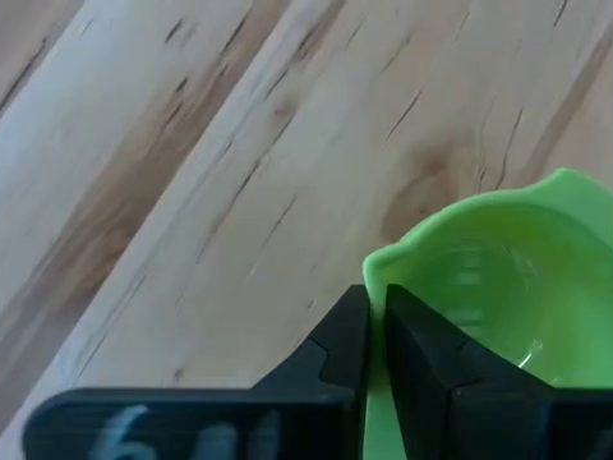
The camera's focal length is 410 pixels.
| the surface at <179, 222> depth estimate | 11.9 cm |
| depth at the bowl @ <530, 294> | 11.3 cm |
| the surface at <418, 311> or the surface at <284, 307> in front | The surface at <418, 311> |
| the surface at <259, 354> vs the surface at <321, 349> closest | The surface at <321, 349> |
| the surface at <363, 194> distance to camera | 12.4 cm |
